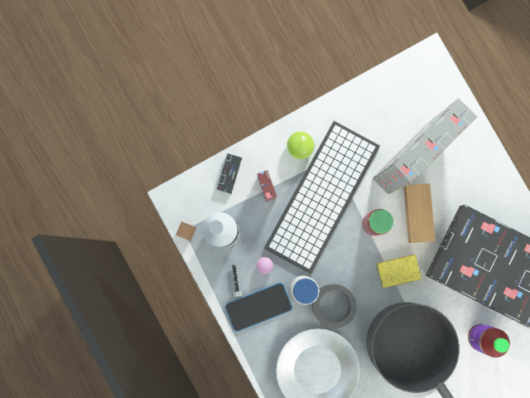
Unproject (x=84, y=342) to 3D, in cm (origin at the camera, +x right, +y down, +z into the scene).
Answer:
(-60.6, 47.8, 253.4)

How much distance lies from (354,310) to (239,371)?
850 mm

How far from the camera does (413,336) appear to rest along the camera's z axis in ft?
6.01

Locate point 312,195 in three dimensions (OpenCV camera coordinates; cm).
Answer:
(11.6, -0.9, 184.4)

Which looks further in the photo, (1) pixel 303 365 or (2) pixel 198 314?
(2) pixel 198 314

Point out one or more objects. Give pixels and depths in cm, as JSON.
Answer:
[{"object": "keyboard", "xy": [321, 196], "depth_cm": 184.7}, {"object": "phone", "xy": [258, 307], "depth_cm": 183.3}]

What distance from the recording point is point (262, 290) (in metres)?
1.84

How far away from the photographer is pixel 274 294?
183.5cm

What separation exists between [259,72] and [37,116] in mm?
774

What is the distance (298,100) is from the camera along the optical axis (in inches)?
102.13

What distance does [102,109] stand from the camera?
2592mm

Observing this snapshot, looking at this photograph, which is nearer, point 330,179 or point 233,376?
point 330,179

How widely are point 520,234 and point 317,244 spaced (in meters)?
0.48

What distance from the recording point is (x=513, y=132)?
258.6 cm

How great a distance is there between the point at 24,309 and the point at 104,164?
1.822 feet

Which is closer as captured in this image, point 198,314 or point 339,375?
point 339,375

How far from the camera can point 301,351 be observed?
5.999 ft

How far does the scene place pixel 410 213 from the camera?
5.980ft
